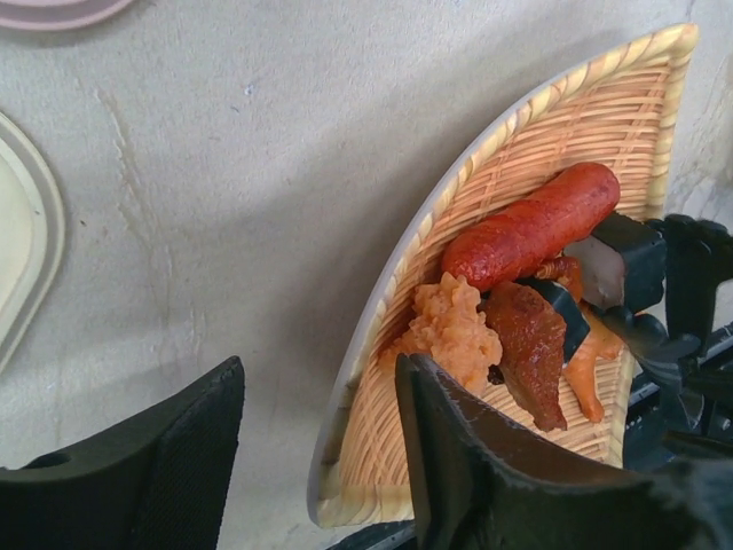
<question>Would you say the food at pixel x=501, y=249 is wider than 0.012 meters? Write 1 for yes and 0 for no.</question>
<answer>1</answer>
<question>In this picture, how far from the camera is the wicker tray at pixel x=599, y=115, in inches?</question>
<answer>8.1 inches.</answer>
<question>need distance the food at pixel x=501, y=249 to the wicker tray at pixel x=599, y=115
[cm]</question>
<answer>Looks like 7.8 centimeters.</answer>
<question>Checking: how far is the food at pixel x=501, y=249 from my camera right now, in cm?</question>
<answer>It's about 18.6 centimeters away.</answer>
